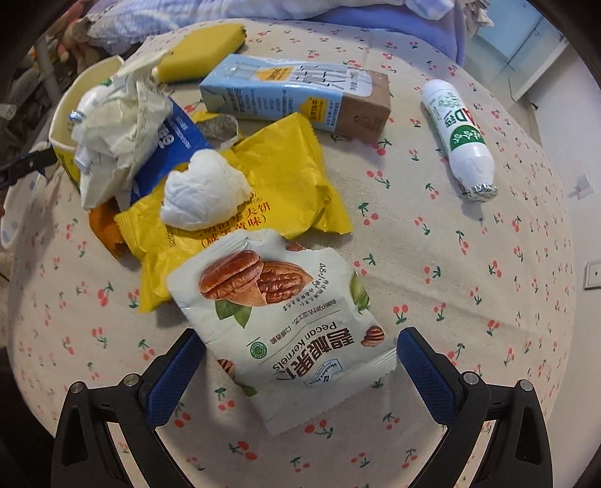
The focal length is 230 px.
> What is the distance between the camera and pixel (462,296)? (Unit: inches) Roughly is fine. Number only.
5
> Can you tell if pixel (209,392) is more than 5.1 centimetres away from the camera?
Yes
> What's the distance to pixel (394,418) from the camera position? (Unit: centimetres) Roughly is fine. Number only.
11
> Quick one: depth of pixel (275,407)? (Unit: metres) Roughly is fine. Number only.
0.09
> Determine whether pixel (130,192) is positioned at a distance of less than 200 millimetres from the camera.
Yes
